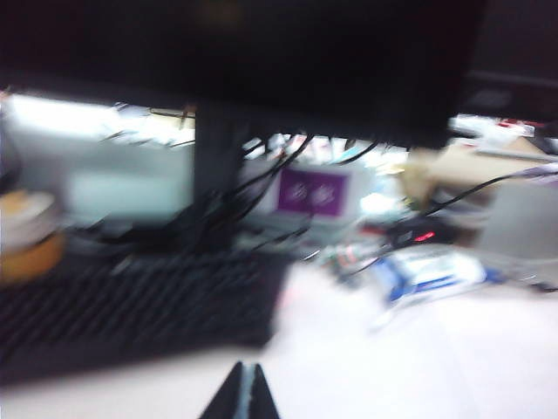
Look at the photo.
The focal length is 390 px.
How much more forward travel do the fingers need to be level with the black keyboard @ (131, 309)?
The remaining forward travel before the fingers are even with the black keyboard @ (131, 309) is 28.1 cm.

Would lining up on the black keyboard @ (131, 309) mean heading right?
no

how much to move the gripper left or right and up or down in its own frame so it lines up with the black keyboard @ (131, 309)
The in-plane displacement from the gripper axis to the black keyboard @ (131, 309) amounts to 17.3 cm to the left and 24.3 cm down.

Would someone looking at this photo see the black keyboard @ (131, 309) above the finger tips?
Yes.

